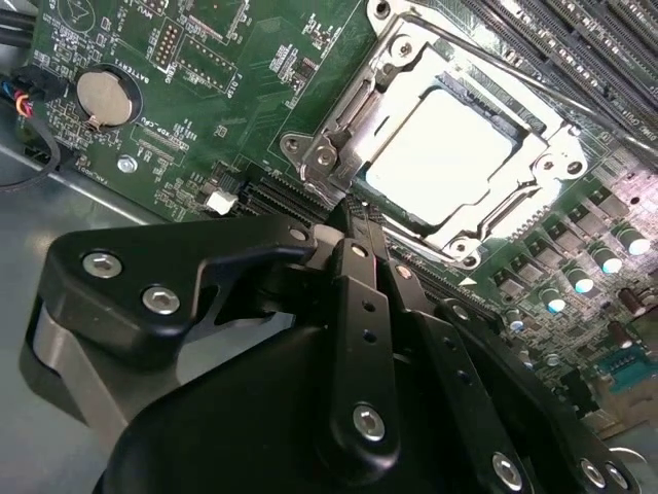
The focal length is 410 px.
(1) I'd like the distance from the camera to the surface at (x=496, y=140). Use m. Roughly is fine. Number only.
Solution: 0.14
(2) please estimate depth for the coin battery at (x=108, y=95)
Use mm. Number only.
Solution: 146
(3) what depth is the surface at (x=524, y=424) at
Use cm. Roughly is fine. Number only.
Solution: 9
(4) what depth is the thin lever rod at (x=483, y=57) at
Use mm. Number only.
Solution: 135
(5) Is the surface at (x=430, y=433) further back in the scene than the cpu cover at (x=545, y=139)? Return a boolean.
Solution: False
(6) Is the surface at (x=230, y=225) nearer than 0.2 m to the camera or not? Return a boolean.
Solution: True
